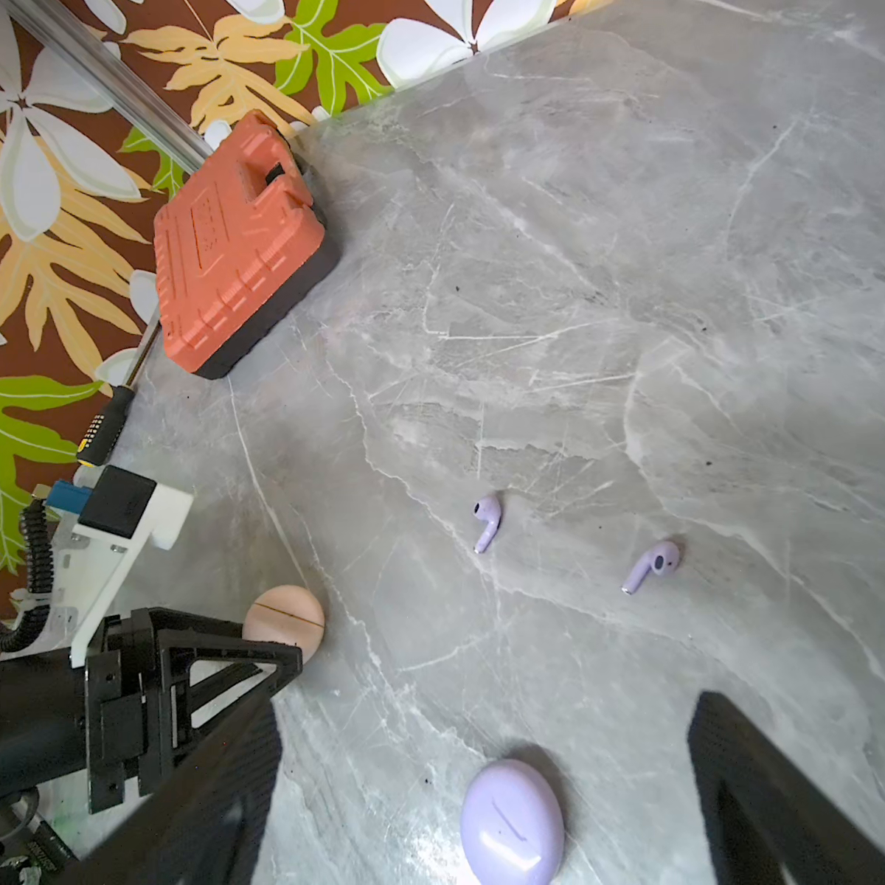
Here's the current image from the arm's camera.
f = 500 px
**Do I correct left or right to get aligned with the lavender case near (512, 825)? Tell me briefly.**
Right for the lavender case.

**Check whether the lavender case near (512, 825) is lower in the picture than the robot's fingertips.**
Yes.

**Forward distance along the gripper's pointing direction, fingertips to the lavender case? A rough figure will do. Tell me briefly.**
6 centimetres.

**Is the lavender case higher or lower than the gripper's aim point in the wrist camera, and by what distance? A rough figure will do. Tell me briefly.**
15 centimetres down relative to the gripper axis.

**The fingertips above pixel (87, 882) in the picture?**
Yes.

